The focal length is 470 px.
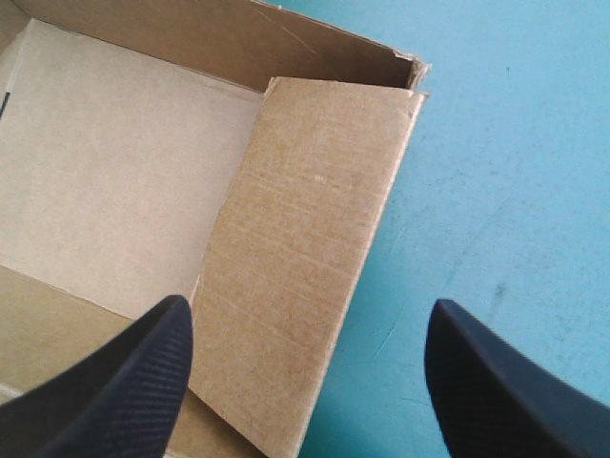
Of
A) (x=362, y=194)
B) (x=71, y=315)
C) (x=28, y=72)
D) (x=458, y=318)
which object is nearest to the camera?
(x=458, y=318)

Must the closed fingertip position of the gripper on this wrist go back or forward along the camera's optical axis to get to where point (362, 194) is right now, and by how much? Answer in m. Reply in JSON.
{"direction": "forward", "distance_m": 0.068}

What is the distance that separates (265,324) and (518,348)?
18.2cm

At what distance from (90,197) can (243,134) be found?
11.7 cm

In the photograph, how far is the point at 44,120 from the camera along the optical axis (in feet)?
1.11

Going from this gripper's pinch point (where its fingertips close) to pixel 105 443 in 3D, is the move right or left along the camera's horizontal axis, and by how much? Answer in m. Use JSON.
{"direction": "left", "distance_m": 0.032}

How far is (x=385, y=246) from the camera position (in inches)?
12.23

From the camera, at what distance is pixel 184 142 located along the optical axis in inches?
12.86

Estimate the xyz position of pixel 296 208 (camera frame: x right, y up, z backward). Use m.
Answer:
(-0.003, -0.001, -0.211)

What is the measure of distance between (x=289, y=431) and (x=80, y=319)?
17.4 cm

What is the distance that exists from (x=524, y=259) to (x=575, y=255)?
0.03 meters

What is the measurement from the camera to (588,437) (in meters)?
0.07

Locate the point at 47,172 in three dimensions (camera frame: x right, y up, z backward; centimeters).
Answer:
(-18.1, 2.4, -33.5)

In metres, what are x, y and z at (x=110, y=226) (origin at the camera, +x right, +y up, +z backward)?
(-0.134, -0.014, -0.328)

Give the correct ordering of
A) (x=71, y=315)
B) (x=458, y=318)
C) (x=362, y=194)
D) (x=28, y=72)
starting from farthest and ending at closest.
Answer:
1. (x=28, y=72)
2. (x=71, y=315)
3. (x=362, y=194)
4. (x=458, y=318)

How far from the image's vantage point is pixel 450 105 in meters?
0.31

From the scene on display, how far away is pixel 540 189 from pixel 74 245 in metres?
0.31

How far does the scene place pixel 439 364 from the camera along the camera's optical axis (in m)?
0.11

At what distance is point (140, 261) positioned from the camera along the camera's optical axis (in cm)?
32.4

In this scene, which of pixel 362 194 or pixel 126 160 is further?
pixel 126 160

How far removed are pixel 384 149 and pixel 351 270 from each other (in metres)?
0.05

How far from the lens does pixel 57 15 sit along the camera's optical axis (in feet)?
1.05

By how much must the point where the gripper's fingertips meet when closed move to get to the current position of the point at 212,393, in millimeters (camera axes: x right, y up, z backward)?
(-42, -51, -90)

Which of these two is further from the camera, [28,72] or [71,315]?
[28,72]

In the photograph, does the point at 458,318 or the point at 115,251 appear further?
the point at 115,251

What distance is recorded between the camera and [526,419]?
2.84 inches

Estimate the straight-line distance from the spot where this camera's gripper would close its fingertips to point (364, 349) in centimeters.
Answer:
19.9
